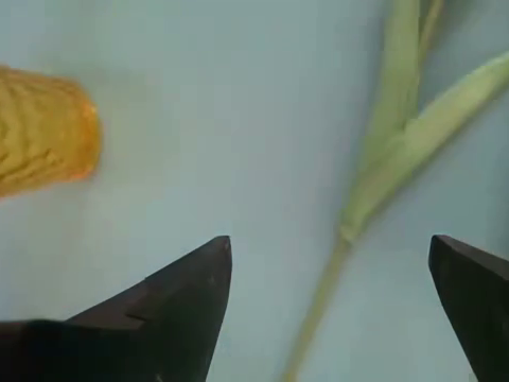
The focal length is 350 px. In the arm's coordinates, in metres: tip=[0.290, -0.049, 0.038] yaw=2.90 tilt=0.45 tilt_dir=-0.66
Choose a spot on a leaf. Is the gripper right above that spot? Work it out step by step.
Leaf: at (410, 149)
Going straight down, the gripper lands at: (370, 217)
Error right in the picture ≈ 0.015 m
Error up in the picture ≈ 0.030 m
Picture right, in the arm's axes = (cos(yaw), sin(yaw)) = (cos(2.90), sin(2.90)) = (-0.971, 0.239)
Picture up, in the arm's axes = (-sin(yaw), cos(yaw)) = (-0.239, -0.971)
Move = error right × picture right + error up × picture up = 0.015 × (-0.971, 0.239) + 0.030 × (-0.239, -0.971) = (-0.022, -0.026) m
New position = tip + move = (0.290, -0.049) + (-0.022, -0.026) = (0.268, -0.075) m
Length of the move = √((-0.022)² + (-0.026)²) = 0.034 m
Lined up (within 0.02 m)? 0.034 ≥ 0.02, so no
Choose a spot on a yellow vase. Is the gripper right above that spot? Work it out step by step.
Yellow vase: at (29, 121)
Going straight down, the gripper lands at: (370, 217)
Error right in the picture ≈ -0.150 m
Error up in the picture ≈ 0.041 m
Picture right, in the arm's axes = (cos(yaw), sin(yaw)) = (cos(2.90), sin(2.90)) = (-0.971, 0.239)
Picture up, in the arm's axes = (-sin(yaw), cos(yaw)) = (-0.239, -0.971)
Move = error right × picture right + error up × picture up = -0.150 × (-0.971, 0.239) + 0.041 × (-0.239, -0.971) = (0.136, -0.076) m
New position = tip + move = (0.290, -0.049) + (0.136, -0.076) = (0.426, -0.125) m
Length of the move = √(0.136² + (-0.076)²) = 0.156 m
Lined up (within 0.02 m)? 0.156 ≥ 0.02, so no
